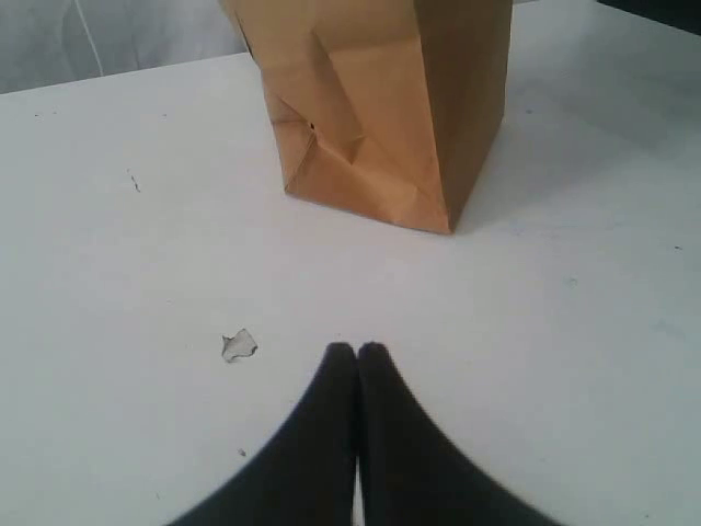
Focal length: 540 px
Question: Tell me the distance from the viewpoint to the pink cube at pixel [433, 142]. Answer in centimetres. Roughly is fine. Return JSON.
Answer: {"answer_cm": null}

